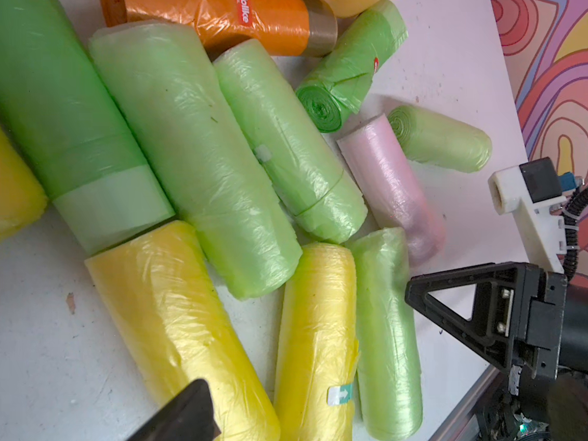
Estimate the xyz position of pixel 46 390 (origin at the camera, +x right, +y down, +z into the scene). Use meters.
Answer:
(-0.108, 0.072, 0.195)

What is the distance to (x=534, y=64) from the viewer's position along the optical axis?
1.857 ft

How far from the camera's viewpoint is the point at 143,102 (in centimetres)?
19.1

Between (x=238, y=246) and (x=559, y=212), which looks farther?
(x=559, y=212)

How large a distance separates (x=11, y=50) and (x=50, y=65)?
1.3cm

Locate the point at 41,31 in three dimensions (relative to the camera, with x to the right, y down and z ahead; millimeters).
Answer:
(-105, -77, 177)

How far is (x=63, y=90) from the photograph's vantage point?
0.587 ft

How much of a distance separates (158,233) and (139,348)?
0.051 m

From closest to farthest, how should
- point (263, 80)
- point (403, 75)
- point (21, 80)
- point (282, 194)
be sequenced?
point (21, 80)
point (263, 80)
point (282, 194)
point (403, 75)

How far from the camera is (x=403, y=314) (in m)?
0.265

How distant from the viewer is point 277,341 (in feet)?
0.846

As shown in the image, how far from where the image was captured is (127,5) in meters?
0.196

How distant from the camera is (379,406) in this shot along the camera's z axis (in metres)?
0.262

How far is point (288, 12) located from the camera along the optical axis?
9.76 inches

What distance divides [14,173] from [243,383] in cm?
13.3

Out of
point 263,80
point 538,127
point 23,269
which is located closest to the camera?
point 23,269

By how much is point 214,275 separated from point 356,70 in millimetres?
181

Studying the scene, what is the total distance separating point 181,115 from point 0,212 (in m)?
0.077

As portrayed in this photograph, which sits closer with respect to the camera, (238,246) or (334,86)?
(238,246)

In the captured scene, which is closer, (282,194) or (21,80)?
(21,80)

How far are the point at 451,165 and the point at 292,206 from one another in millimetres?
218

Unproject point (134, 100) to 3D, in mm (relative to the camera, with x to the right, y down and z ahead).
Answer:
(-74, -56, 191)

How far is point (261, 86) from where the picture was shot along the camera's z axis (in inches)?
8.67
